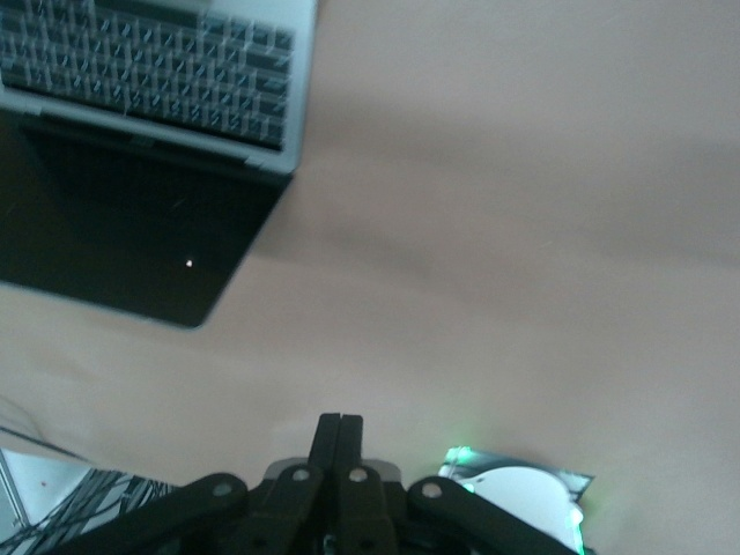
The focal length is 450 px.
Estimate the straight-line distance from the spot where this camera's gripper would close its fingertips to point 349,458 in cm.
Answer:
3.6

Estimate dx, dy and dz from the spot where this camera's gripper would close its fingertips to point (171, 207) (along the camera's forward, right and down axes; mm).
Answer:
(206, -156, -119)

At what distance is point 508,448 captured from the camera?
23.28 inches

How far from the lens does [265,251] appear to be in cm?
48.4

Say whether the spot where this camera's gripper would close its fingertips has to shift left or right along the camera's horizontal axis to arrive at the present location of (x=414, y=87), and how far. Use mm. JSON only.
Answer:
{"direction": "right", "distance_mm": 46}

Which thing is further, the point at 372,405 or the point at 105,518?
the point at 105,518

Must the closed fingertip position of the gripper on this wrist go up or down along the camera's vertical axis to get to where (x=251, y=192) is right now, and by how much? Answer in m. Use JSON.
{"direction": "up", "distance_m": 0.138}

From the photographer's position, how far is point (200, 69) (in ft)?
1.276

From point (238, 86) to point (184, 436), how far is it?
20.31 inches

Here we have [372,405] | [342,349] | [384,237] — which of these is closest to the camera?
[384,237]

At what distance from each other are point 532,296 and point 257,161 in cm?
31.0

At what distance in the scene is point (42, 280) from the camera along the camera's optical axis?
294 millimetres

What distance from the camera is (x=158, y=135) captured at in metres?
0.426

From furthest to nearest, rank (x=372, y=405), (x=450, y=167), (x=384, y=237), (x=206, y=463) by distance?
(x=206, y=463) → (x=372, y=405) → (x=384, y=237) → (x=450, y=167)

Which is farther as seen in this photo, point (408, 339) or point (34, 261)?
point (408, 339)

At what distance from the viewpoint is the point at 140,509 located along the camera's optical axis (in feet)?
0.333

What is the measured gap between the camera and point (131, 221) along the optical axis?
0.350 m

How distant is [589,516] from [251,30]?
0.742 metres

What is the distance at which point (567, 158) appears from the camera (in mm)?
396

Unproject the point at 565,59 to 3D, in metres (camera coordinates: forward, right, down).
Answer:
(0.357, 0.155, -0.177)

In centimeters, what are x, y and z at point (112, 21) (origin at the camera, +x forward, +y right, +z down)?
(37.9, -22.3, -22.1)

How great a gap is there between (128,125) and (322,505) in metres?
0.433

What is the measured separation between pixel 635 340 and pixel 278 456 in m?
0.502

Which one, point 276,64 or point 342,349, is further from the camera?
point 342,349

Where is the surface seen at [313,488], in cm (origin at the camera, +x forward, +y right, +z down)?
(11.2, -1.5, 5.2)

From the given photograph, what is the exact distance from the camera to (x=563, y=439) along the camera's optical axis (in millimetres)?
571

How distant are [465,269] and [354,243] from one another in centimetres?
11.8
